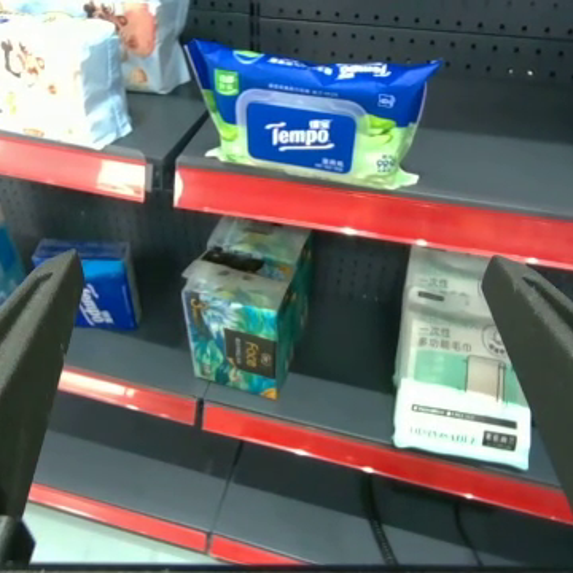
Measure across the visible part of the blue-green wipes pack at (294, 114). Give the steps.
Physical size ~ 18.3 cm
Edge pixels: (207, 107), (418, 125)
Apparent size = sqrt((418 - 207)**2 + (125 - 107)**2) = 212 px
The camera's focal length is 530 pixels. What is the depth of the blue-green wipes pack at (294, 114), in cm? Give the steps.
Distance from the camera = focal length * physical size / apparent size = 530 * 18.3 / 212 = 45.8 cm
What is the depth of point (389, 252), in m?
0.86
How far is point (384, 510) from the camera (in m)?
1.01
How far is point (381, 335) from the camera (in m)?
0.86
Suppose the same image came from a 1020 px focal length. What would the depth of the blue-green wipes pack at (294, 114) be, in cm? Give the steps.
Distance from the camera = focal length * physical size / apparent size = 1020 * 18.3 / 212 = 88.0 cm
